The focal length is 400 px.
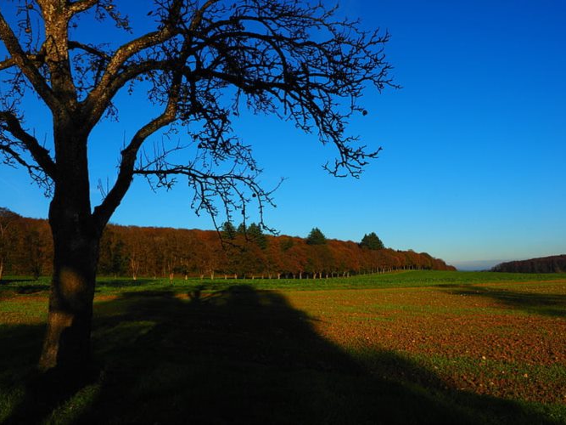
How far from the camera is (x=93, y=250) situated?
6.32m

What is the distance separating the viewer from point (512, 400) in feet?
25.0

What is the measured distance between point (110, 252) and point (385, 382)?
79.9 metres

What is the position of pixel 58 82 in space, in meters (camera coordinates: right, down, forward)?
(-3.66, -2.12, 6.45)

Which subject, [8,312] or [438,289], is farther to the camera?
[438,289]

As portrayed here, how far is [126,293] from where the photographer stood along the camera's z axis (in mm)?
36317

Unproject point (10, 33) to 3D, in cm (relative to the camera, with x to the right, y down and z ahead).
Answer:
(-433, -284, 629)

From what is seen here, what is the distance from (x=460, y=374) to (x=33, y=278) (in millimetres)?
73140

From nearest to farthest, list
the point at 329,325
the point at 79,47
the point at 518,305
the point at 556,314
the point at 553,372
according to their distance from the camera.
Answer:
the point at 79,47 < the point at 553,372 < the point at 329,325 < the point at 556,314 < the point at 518,305

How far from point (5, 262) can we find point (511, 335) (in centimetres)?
7392

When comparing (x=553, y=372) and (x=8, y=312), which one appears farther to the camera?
(x=8, y=312)

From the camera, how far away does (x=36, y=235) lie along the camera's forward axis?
227 feet

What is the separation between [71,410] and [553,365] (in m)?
12.3

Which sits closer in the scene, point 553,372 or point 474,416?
point 474,416

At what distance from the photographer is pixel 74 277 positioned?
19.7 feet

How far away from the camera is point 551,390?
8986 millimetres

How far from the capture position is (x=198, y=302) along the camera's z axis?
29.0m

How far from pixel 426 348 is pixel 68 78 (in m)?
13.1

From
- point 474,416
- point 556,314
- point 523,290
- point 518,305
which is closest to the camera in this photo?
point 474,416

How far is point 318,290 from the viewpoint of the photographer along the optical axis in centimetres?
4945

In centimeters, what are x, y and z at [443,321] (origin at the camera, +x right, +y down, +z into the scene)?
(837, 570, 2092)

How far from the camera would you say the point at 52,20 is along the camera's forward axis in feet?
21.6

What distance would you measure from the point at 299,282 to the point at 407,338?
51961mm
